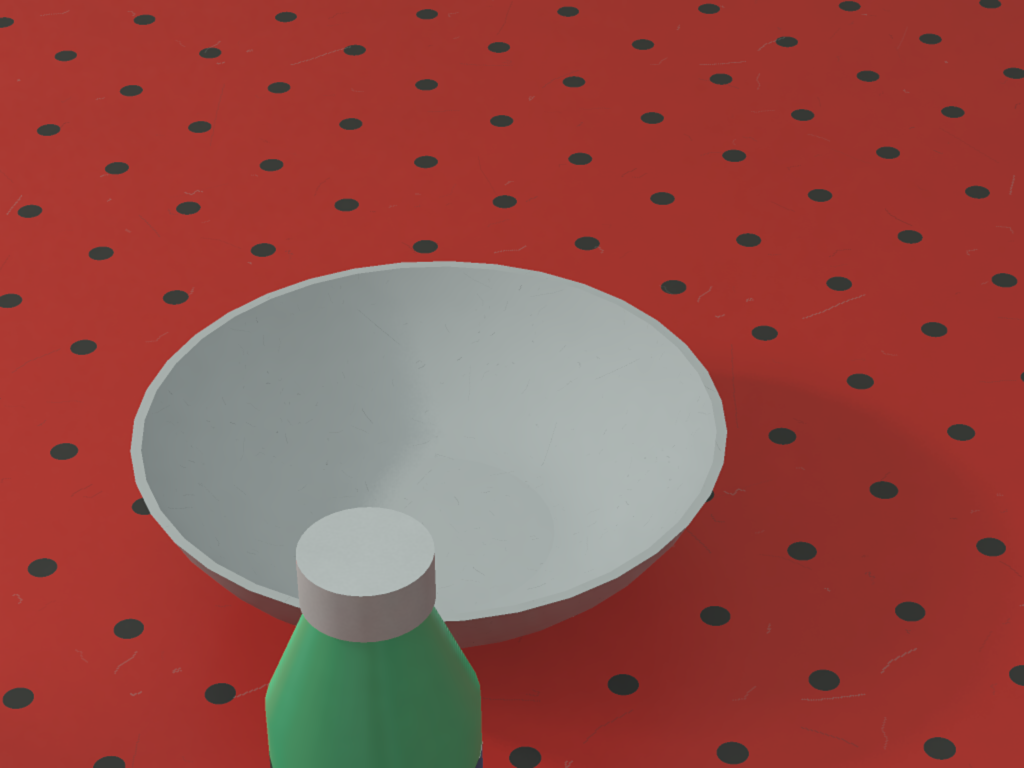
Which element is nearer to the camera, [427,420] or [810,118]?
[427,420]

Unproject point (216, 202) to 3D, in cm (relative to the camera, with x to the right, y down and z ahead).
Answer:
(-10.6, -6.5, 95.2)

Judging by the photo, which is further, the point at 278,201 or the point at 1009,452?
the point at 278,201

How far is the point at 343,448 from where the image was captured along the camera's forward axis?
82.5cm

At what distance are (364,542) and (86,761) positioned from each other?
0.18m

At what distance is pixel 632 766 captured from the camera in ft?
2.36

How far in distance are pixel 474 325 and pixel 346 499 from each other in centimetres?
7.3

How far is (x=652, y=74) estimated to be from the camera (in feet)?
3.35

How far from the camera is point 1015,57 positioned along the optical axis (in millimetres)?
1031

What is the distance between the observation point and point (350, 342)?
0.84m

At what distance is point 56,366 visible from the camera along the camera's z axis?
2.859 ft

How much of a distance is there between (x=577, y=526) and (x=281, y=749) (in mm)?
220

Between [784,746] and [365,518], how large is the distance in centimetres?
19.1

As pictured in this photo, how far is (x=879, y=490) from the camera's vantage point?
2.673 ft

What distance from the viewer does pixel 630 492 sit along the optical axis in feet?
2.60

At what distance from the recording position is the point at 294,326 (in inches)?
32.63

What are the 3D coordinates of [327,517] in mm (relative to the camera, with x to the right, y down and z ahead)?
(-40, 29, 583)

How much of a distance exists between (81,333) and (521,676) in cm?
22.4

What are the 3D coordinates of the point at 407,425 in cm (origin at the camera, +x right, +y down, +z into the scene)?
(-3.3, 1.3, 83.2)

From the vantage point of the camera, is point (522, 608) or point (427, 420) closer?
point (522, 608)

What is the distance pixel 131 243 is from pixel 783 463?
9.93 inches

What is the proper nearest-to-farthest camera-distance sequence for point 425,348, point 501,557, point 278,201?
point 501,557 < point 425,348 < point 278,201

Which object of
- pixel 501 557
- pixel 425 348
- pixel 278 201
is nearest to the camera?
pixel 501 557
